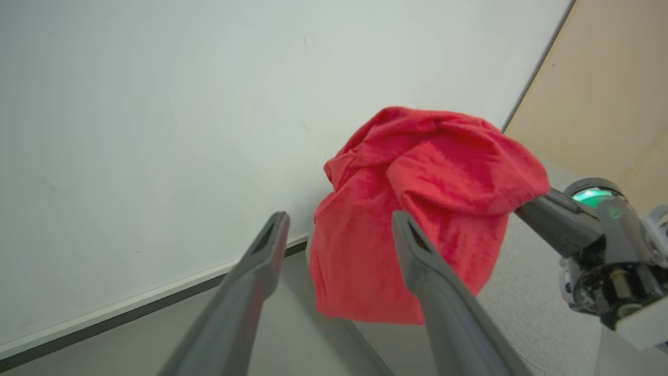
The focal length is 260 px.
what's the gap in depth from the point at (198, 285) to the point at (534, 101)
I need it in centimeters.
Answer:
44.6 cm
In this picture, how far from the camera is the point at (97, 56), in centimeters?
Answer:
31.6 cm
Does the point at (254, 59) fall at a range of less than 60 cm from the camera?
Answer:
yes
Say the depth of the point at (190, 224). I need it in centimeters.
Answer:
53.7 cm
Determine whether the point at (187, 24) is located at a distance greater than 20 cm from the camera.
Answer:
yes
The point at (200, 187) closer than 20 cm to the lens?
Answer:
no
